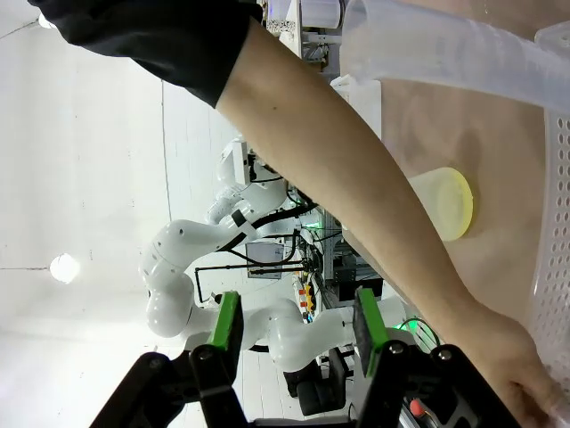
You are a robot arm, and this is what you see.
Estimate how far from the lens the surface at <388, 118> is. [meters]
about 0.61 meters

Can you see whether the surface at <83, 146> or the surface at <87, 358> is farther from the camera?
the surface at <83, 146>

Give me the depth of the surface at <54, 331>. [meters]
about 3.28 meters

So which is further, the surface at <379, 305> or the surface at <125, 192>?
the surface at <125, 192>

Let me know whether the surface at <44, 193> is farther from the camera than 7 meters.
no

